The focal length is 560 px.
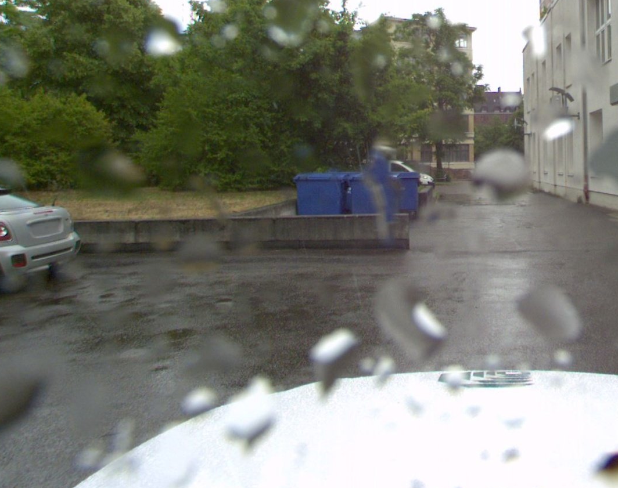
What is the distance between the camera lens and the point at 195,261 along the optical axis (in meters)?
9.59

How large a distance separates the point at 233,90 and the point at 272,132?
169 cm

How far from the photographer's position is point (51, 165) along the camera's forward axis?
1961 centimetres

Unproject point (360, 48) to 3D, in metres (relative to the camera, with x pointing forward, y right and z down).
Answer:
(17.06, 1.51, -5.88)

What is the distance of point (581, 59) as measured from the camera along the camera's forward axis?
18407 millimetres

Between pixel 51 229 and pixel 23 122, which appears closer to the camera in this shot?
pixel 51 229

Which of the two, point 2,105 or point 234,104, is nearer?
point 234,104

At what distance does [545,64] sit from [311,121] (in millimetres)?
15569

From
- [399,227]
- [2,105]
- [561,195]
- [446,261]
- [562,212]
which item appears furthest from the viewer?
[561,195]

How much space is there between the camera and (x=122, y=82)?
33.9 m

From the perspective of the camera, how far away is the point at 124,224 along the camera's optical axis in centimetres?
1043

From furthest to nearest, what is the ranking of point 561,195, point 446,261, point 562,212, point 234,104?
1. point 561,195
2. point 234,104
3. point 562,212
4. point 446,261

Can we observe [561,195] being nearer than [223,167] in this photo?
No

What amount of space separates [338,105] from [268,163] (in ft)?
11.2

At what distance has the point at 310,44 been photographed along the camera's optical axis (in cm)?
1737

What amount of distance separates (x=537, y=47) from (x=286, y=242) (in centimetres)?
2386

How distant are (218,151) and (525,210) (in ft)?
31.9

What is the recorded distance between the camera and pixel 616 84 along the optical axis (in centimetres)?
1383

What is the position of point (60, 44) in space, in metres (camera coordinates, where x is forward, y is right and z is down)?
(32.95, -12.31, -10.37)

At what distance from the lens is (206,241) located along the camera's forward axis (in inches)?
399

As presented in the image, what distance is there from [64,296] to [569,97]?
17601 millimetres

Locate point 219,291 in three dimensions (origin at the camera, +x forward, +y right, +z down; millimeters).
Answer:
(10092, -1298, 702)

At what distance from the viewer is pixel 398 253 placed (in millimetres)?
9282
